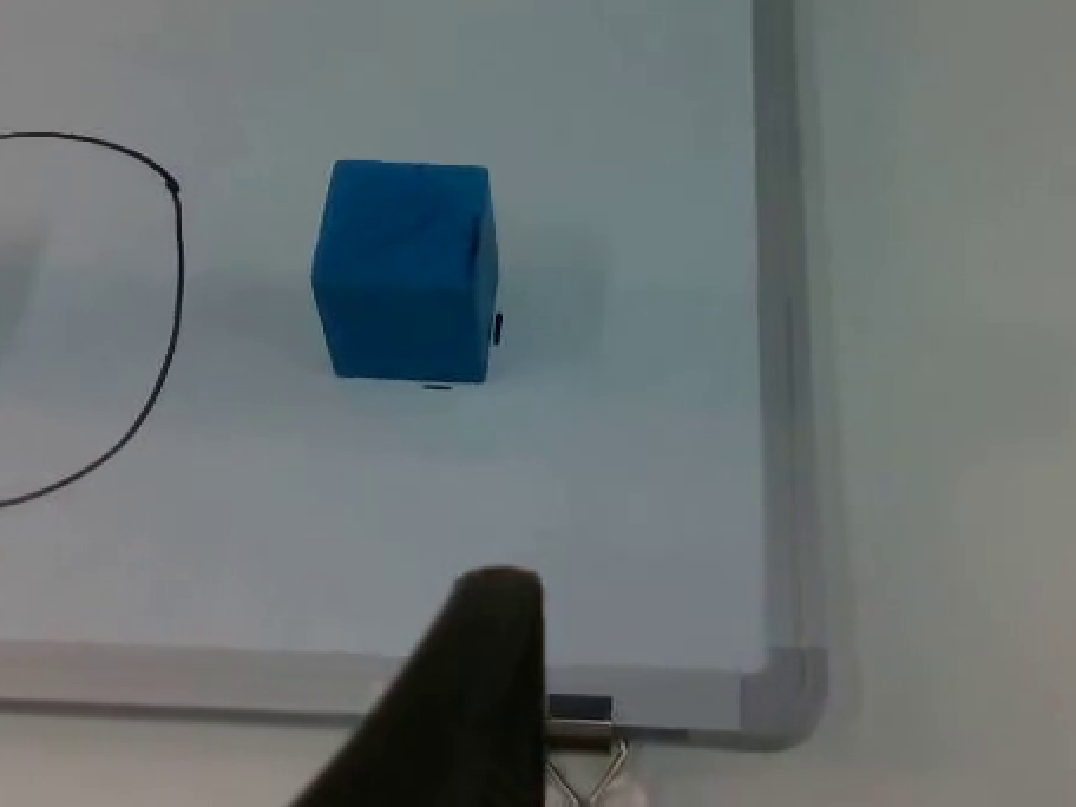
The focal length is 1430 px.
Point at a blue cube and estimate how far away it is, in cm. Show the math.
Position in the image: (407, 251)
Endpoints: (399, 377), (410, 163)
Size in pixels = √((410 − 399)² + (377 − 163)²) = 214 px
True size ≈ 6.8 cm
Distance = focal length × true size / size in pixels = 1430 × 6.8 / 214 = 45.4 cm
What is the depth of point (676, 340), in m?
0.473
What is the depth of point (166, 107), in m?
0.545
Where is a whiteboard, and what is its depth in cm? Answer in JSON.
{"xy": [256, 22], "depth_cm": 57.5}
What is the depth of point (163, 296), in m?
0.486
